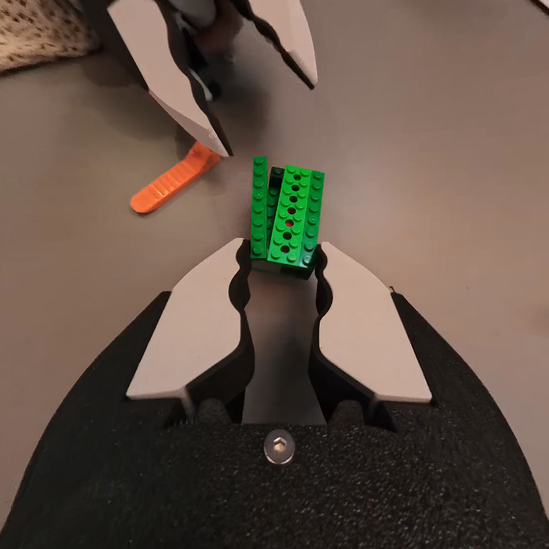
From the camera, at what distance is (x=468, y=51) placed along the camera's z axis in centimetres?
20.8

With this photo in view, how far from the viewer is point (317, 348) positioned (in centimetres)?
7.4

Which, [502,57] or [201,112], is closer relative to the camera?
[201,112]

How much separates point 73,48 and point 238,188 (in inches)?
7.77

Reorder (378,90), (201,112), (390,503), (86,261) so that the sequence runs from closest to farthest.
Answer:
(390,503), (201,112), (86,261), (378,90)

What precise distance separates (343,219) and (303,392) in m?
0.108

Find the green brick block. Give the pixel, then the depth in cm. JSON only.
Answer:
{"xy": [286, 218], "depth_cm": 13.8}

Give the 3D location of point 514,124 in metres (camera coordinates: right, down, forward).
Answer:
(0.179, -0.112, 0.186)

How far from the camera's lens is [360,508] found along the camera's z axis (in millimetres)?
43

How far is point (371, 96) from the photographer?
199 millimetres

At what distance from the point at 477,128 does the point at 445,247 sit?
10.4 centimetres

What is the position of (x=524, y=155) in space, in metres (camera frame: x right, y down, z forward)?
(0.178, -0.085, 0.178)

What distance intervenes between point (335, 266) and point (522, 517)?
7.6cm

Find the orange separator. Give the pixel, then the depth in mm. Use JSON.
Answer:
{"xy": [172, 180], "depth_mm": 179}

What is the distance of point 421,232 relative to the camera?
0.547 feet

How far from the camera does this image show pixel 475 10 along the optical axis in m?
0.220

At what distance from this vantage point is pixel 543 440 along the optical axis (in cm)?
13.2

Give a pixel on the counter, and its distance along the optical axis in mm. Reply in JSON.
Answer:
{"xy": [445, 187], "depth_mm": 174}

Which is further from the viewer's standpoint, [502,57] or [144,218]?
[502,57]

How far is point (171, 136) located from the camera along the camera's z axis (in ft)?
0.647
